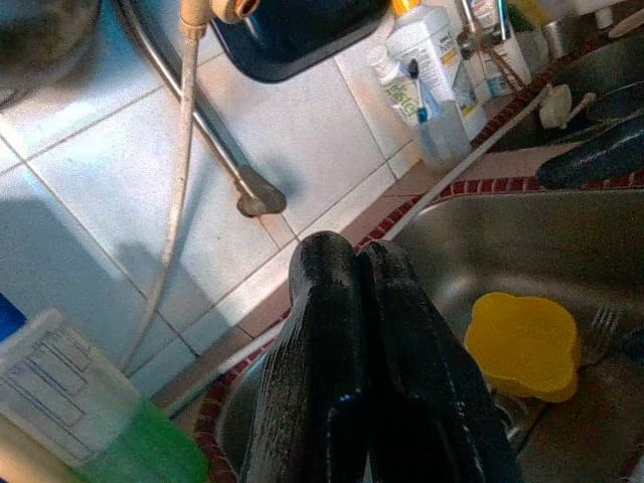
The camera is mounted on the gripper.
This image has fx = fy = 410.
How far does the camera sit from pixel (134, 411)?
11.2 inches
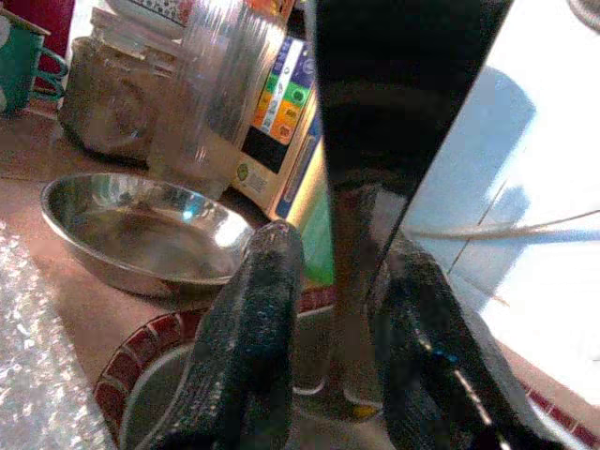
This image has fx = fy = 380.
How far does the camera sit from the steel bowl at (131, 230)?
11.9 inches
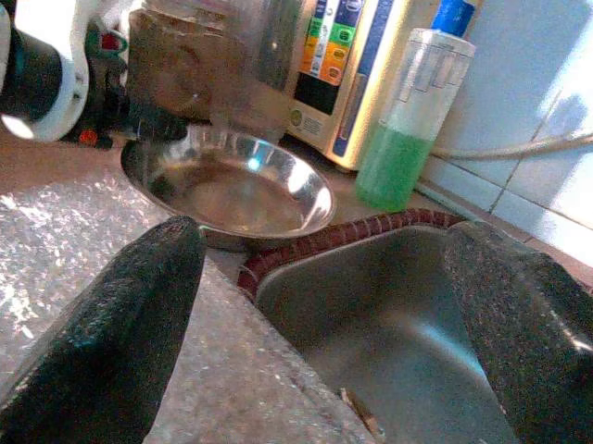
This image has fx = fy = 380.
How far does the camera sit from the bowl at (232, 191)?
13.1 inches
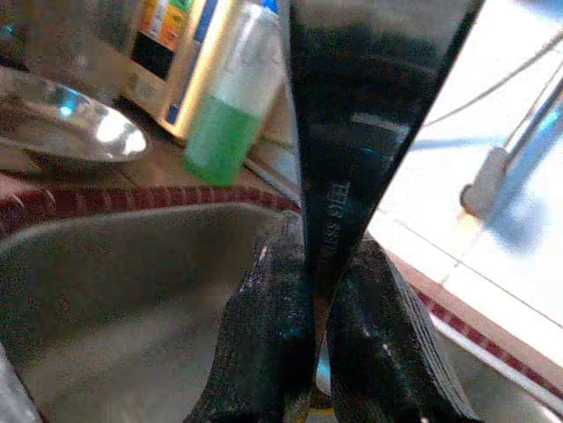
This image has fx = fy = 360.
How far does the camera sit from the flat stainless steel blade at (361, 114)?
2.1 inches
